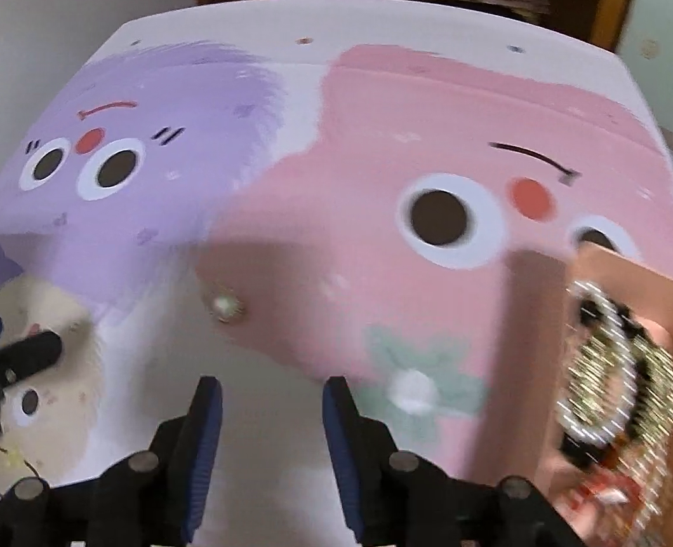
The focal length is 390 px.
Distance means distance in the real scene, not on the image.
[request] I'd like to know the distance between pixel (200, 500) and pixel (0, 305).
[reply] 27 cm
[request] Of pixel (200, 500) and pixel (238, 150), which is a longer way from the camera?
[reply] pixel (238, 150)
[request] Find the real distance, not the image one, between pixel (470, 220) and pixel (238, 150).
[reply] 17 cm
